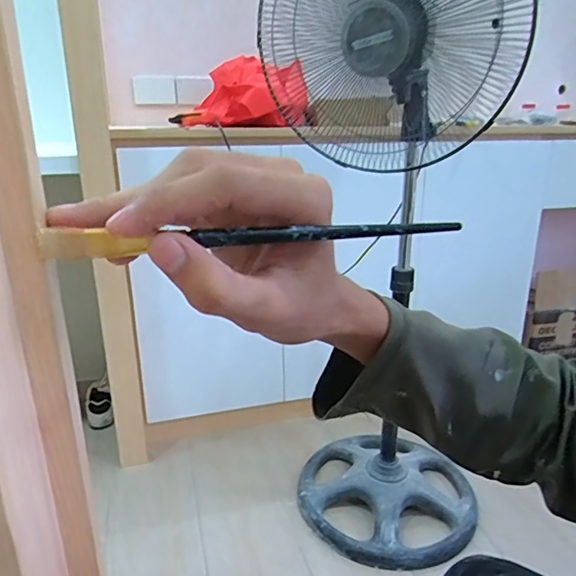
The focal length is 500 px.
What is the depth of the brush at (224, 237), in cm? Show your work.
Edges: (37, 237), (459, 229)
Real span parallel to the image plane ≈ 17.3 cm
Apparent span = √((459 − 37)² + (237 − 229)²) = 422 px
Depth = focal length × real span / apparent span = 500 × 17.3 / 422 = 20.5 cm
